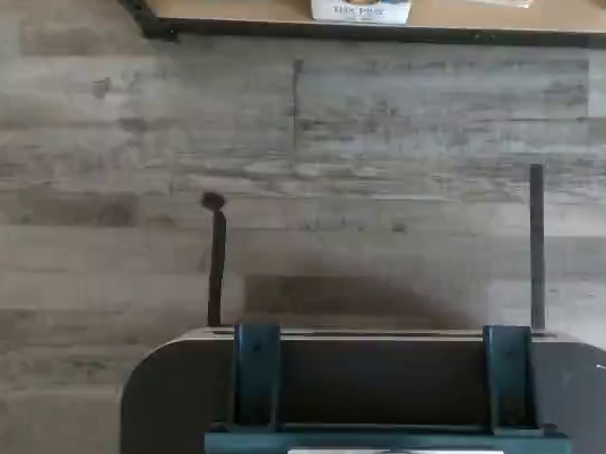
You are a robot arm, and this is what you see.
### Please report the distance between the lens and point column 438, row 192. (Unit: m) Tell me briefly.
From the viewpoint of this photo, point column 438, row 192 is 0.974 meters away.

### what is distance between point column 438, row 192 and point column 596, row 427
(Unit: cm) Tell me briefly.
Going straight from point column 438, row 192 to point column 596, row 427 covers 42.4 centimeters.

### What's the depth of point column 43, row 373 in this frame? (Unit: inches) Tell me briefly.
Point column 43, row 373 is at a depth of 39.6 inches.

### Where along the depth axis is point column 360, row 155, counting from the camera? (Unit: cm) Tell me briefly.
The distance between the lens and point column 360, row 155 is 98.3 centimeters.

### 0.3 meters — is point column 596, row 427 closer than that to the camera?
no

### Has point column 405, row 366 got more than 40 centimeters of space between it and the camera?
yes

